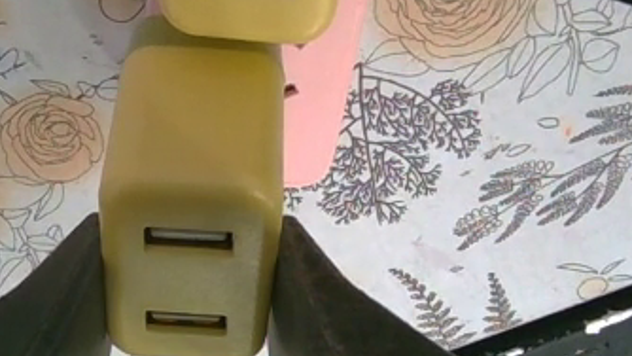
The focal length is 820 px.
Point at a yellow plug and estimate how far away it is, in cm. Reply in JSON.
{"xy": [192, 177], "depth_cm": 11.0}
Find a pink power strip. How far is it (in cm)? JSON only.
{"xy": [320, 63], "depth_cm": 16.9}
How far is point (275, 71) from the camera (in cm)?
12.5
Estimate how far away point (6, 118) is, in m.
0.206
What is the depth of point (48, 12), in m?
0.193
